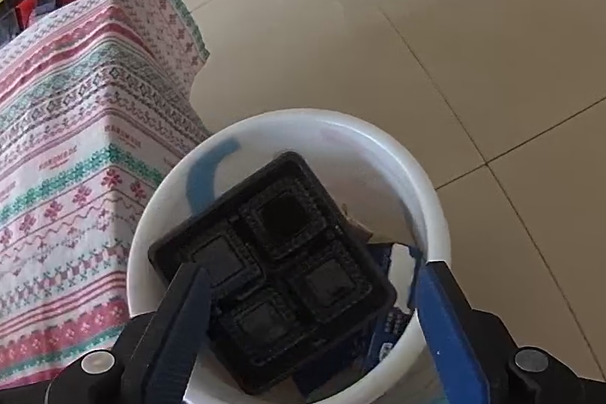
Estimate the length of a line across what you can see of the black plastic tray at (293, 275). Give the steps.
Actual size ≈ 11.4 cm
Edges: (218, 198), (325, 351)
Size in pixels = √((325 − 218)² + (351 − 198)²) = 187 px
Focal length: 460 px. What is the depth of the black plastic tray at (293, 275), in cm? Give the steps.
Depth = focal length × actual size ÷ size in pixels = 460 × 11.4 ÷ 187 = 28.0 cm
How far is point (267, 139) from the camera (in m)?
0.300
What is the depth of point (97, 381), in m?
0.068
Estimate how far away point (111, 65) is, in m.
0.374
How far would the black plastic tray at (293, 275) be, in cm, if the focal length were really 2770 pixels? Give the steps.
Depth = focal length × actual size ÷ size in pixels = 2770 × 11.4 ÷ 187 = 168.9 cm
